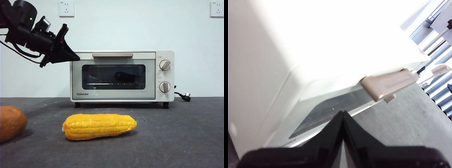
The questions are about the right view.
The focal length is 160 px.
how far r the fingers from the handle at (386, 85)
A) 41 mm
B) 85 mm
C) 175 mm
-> B
